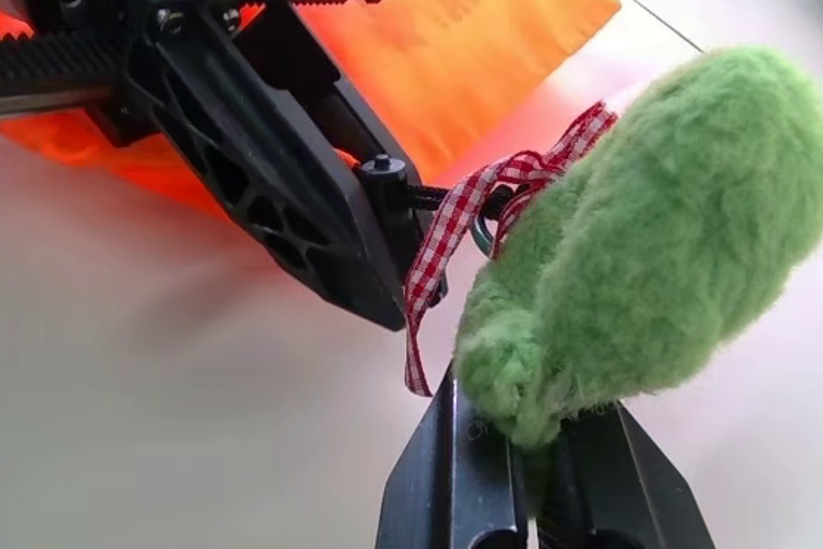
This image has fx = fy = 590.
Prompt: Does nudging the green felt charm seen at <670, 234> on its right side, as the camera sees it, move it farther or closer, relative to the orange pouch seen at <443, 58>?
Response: closer

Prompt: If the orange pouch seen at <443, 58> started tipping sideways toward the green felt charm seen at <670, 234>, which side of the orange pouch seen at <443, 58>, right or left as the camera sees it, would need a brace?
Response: right

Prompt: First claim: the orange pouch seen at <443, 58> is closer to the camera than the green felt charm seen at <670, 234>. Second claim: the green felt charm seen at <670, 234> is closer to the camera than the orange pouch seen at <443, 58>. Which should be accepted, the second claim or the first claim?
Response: the second claim

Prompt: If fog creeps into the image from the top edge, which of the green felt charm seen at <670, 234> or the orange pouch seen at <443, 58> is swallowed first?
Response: the orange pouch

